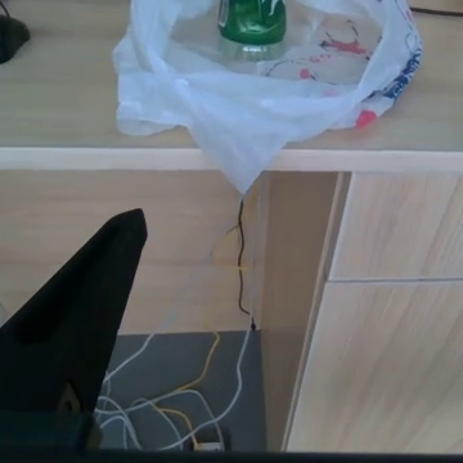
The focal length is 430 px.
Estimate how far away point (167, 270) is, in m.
1.075
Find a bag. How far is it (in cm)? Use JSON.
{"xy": [250, 107], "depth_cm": 27.5}
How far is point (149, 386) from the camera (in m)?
1.160
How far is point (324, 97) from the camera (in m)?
0.308
